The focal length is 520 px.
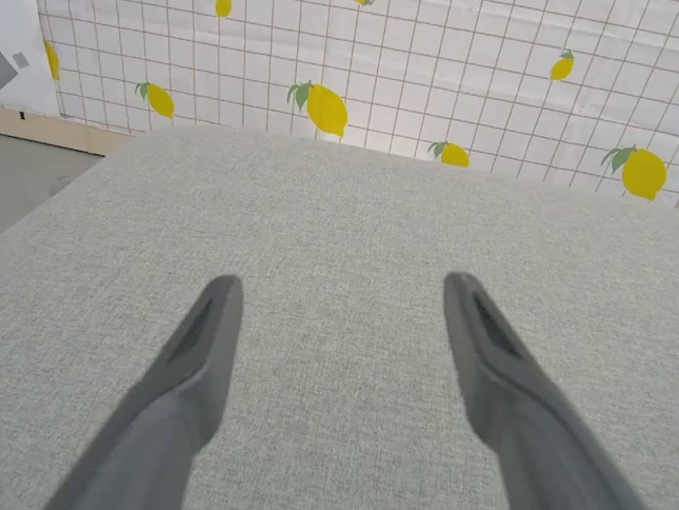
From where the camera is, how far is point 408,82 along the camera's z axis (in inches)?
35.88

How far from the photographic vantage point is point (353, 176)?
16.38 inches

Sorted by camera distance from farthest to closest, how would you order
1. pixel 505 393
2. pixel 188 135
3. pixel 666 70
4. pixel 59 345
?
1. pixel 666 70
2. pixel 188 135
3. pixel 59 345
4. pixel 505 393

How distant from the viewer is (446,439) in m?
0.221

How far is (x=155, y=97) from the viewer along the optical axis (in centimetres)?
100.7

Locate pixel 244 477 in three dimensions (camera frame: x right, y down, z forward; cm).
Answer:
(-3.7, 8.7, 19.9)

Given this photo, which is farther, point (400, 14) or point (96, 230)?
point (400, 14)

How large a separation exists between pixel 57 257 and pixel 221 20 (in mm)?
731

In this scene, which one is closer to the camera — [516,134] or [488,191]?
[488,191]

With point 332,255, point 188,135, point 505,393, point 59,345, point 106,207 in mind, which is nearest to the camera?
point 505,393

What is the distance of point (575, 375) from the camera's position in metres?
0.257

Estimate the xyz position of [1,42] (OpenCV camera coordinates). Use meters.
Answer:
(-0.679, -0.428, 0.989)

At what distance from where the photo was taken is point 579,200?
17.23 inches

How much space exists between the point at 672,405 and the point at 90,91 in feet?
3.611

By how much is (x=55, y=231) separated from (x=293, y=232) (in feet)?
0.508

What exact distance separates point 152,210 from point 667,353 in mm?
323

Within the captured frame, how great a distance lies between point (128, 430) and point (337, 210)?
298 mm

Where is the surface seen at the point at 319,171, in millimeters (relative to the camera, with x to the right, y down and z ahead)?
(-17, -69, 416)

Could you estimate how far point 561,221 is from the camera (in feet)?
1.277

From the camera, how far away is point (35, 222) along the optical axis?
13.37 inches

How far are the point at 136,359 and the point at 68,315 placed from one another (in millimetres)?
52

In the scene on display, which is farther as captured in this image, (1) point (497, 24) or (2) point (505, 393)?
(1) point (497, 24)

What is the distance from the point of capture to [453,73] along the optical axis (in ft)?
2.925
